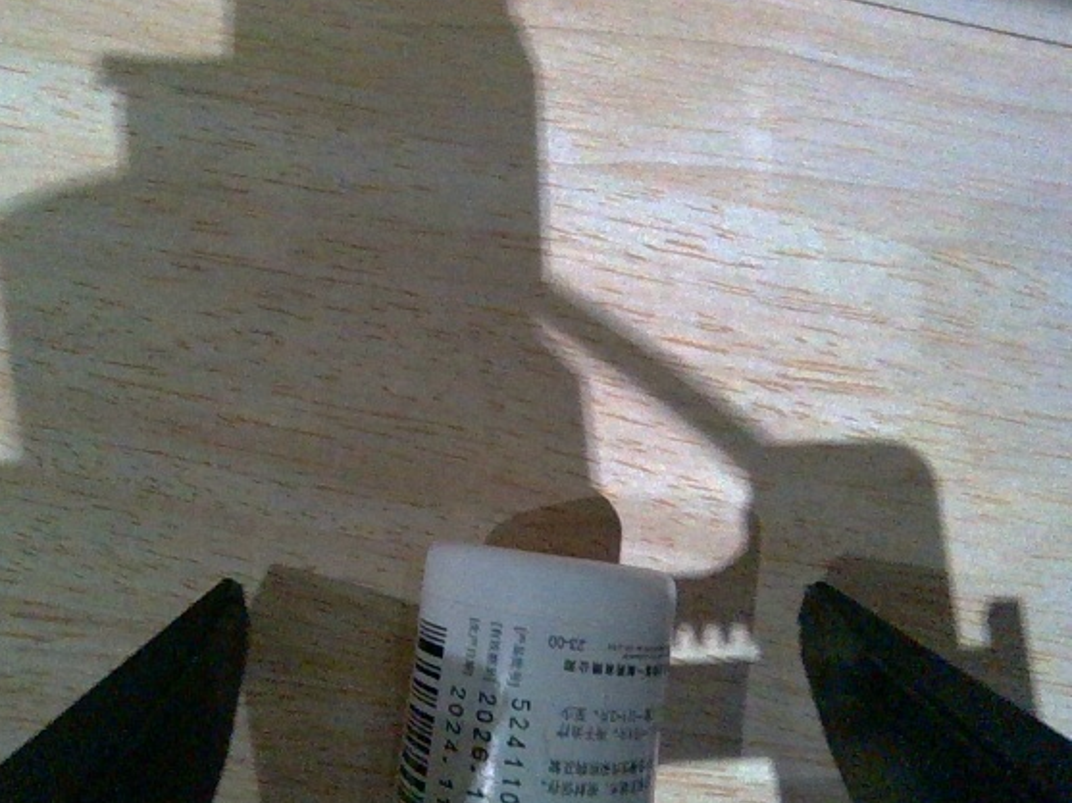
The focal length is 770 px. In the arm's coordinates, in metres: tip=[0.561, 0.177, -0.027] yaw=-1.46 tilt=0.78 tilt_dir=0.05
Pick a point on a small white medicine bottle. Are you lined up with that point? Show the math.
Small white medicine bottle: at (532, 732)
Where the gripper would land, going straight down: (516, 614)
Offset right in the picture ≈ -0.001 m
Offset up in the picture ≈ -0.013 m
Picture right, in the arm's axes = (cos(yaw), sin(yaw)) = (cos(-1.46), sin(-1.46)) = (0.111, -0.994)
Picture up, in the arm's axes = (-sin(yaw), cos(yaw)) = (0.994, 0.111)
Move = offset right × picture right + offset up × picture up = -0.001 × (0.111, -0.994) + (-0.013) × (0.994, 0.111) = (-0.013, 0.000) m
Goal = tip + move = (0.561, 0.177) + (-0.013, 0.000) = (0.548, 0.177) m
Distance to move = √((-0.013)² + 0.000²) = 0.013 m
Lined up (within 0.02 m)? 0.013 < 0.02, so yes
